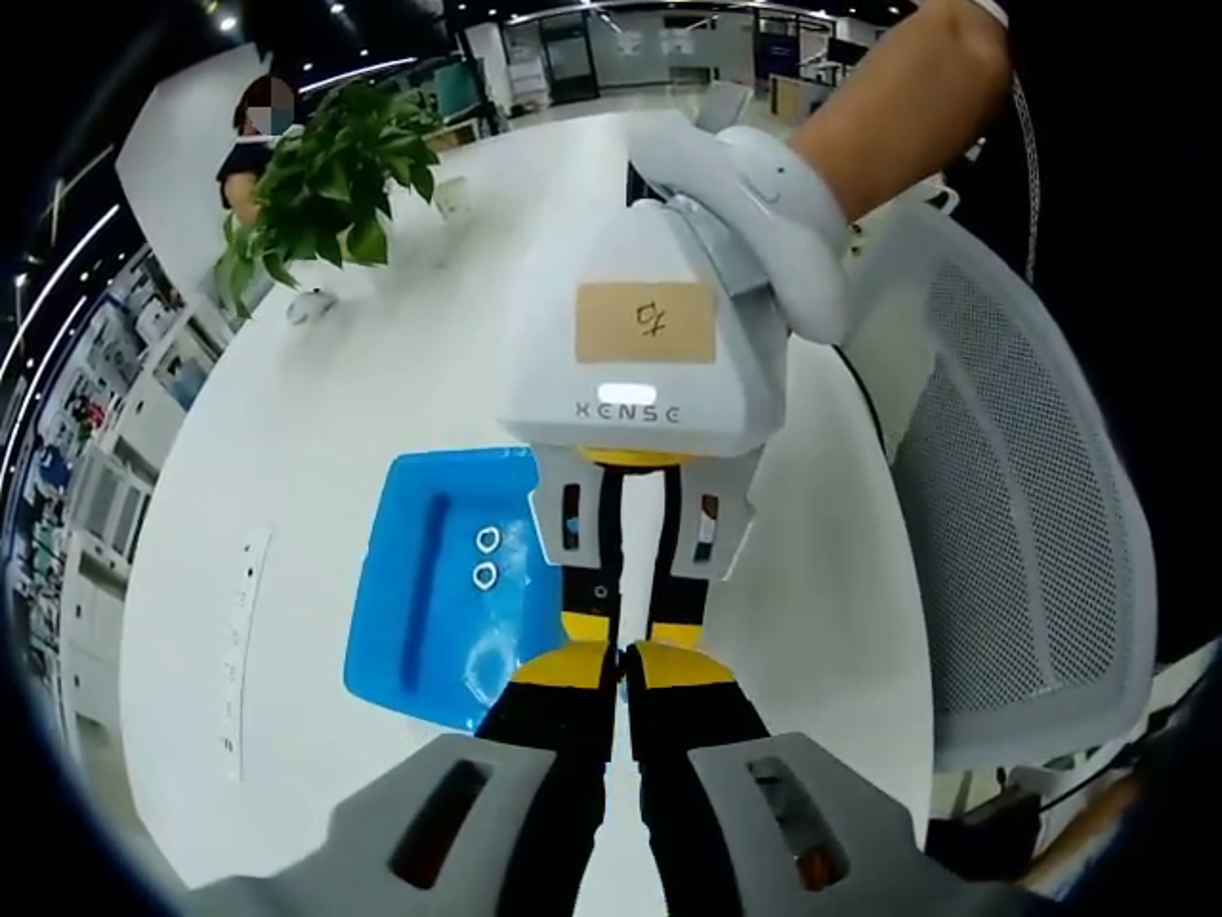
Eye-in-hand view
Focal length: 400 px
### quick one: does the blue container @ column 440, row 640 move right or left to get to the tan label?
Right

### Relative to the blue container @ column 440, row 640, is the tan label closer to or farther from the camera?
Closer

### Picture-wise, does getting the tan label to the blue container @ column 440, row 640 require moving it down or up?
Down

